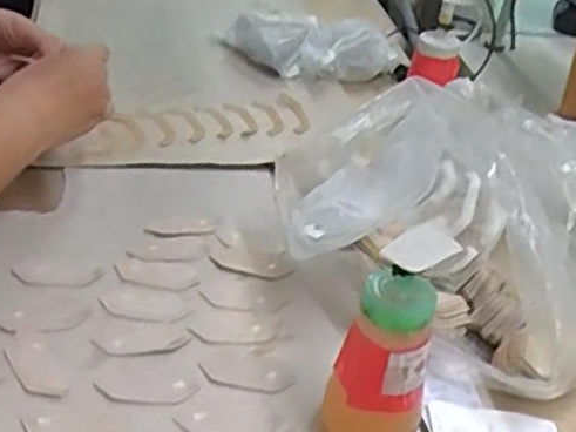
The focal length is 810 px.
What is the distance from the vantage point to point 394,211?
59.5 centimetres

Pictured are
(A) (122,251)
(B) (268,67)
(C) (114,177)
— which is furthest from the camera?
(B) (268,67)

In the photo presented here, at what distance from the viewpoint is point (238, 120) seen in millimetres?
878

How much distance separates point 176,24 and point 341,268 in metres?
0.537

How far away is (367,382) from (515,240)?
167 millimetres

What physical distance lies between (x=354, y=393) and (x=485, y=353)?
0.158m

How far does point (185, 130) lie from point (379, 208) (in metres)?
0.309

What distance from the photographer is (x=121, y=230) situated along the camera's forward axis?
2.325 feet

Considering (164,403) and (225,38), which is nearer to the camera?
(164,403)

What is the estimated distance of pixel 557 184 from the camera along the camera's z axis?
0.631m

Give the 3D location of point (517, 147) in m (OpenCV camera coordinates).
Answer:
(0.182, -0.054, 0.640)

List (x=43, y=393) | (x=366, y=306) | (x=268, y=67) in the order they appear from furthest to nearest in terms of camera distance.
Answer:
1. (x=268, y=67)
2. (x=43, y=393)
3. (x=366, y=306)

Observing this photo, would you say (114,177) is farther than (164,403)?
Yes

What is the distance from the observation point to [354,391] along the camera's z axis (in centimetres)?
51.1

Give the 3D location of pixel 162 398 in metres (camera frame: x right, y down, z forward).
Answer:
(-0.087, 0.127, 0.564)

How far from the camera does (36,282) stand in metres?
0.647

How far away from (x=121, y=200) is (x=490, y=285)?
339 millimetres

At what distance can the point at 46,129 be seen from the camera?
0.678 m

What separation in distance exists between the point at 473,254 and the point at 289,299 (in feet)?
0.554

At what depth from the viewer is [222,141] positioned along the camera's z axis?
864mm

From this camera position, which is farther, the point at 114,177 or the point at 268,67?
the point at 268,67

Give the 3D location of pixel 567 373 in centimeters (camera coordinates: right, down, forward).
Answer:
(19.5, 11.0, 56.6)

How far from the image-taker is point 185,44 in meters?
1.005
